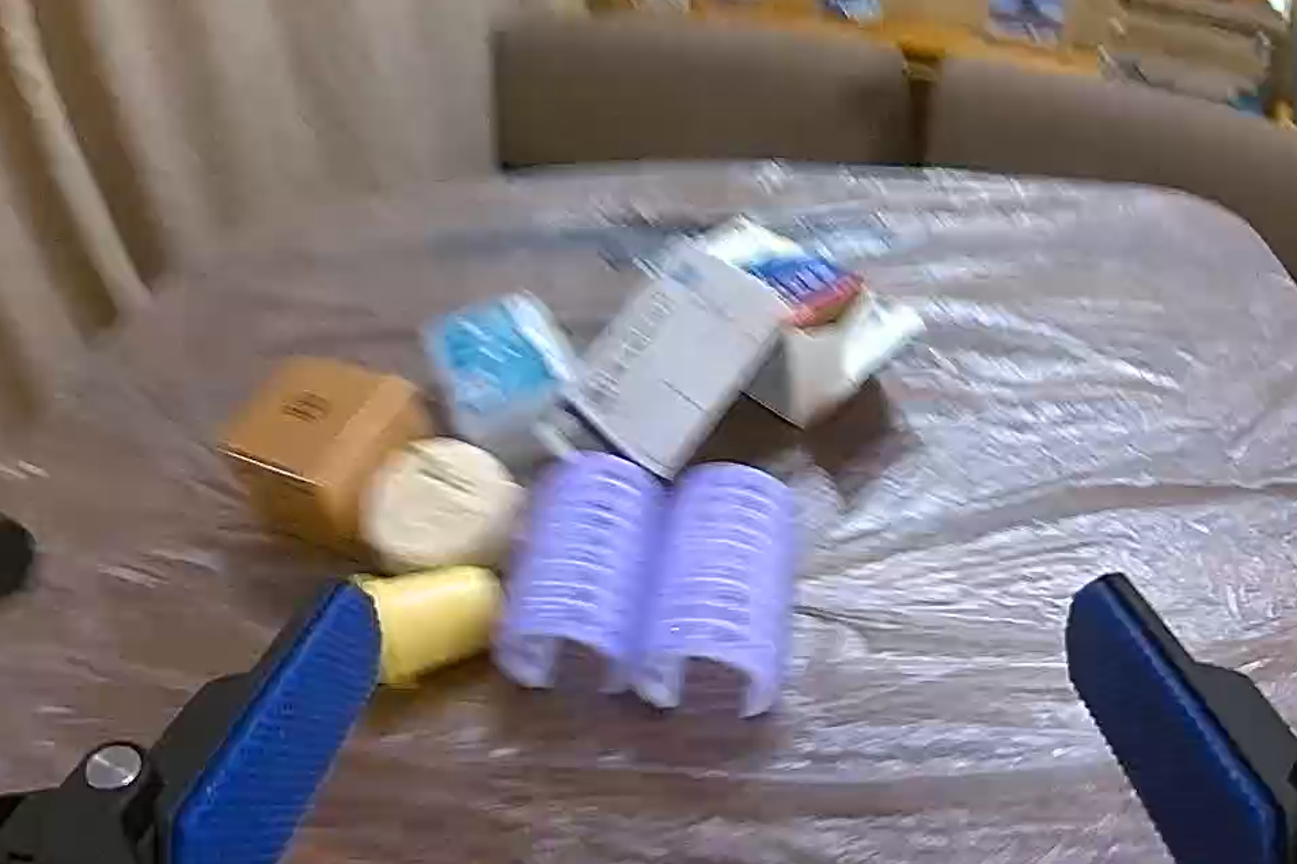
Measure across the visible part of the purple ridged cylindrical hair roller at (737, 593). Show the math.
Physical size ≈ 4.0 cm
Endpoints: (654, 577), (790, 603)
Size in the image = √((790 - 654)² + (603 - 577)²) = 138 px
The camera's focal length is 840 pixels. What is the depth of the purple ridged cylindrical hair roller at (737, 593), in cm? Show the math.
Depth = focal length × physical size / size in the image = 840 × 4.0 / 138 = 24.3 cm
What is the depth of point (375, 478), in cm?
27.4
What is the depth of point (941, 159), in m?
1.150
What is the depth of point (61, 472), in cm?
33.8
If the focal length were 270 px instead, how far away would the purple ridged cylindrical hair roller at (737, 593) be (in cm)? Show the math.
Depth = focal length × physical size / size in the image = 270 × 4.0 / 138 = 7.8 cm
